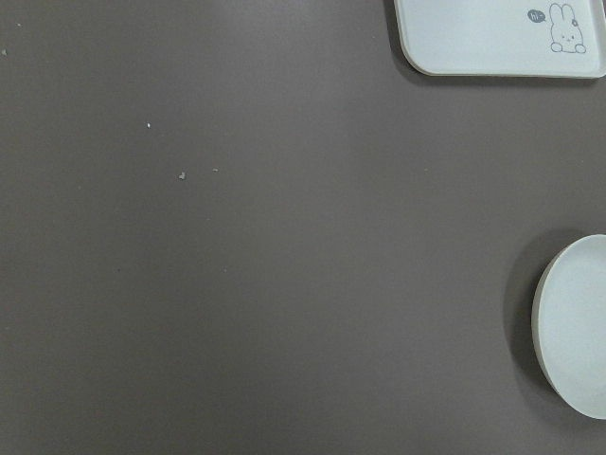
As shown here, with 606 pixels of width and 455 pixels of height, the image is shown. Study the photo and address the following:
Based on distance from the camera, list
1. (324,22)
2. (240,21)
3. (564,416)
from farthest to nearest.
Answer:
(564,416) > (324,22) > (240,21)

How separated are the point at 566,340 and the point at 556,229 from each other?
12.4 centimetres

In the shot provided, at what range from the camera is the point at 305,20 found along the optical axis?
42.0 centimetres

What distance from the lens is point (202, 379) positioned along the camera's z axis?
1.167 feet

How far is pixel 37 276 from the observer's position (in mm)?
324

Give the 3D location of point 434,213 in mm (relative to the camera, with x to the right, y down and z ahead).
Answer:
(133, -17, 449)

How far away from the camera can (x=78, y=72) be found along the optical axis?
1.139 feet

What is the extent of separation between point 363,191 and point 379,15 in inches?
7.29

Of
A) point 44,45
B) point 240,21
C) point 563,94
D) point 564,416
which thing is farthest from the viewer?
point 563,94

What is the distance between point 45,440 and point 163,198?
0.642 feet

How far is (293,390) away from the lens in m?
0.380

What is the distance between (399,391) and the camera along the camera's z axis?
0.415 metres

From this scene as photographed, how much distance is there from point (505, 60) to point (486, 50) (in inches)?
1.06

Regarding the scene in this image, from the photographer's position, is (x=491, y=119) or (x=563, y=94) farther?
(x=563, y=94)

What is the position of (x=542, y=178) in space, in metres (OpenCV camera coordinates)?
(0.273, -0.059, 0.503)

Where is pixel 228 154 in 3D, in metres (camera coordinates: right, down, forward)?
(-0.065, -0.066, 0.382)

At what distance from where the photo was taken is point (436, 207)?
450mm

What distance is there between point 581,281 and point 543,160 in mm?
145

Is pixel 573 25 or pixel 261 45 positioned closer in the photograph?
pixel 261 45

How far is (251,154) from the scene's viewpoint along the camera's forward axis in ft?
1.276

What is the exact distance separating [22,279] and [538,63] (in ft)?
1.865

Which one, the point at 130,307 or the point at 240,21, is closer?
the point at 130,307

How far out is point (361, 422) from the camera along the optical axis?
0.399 meters
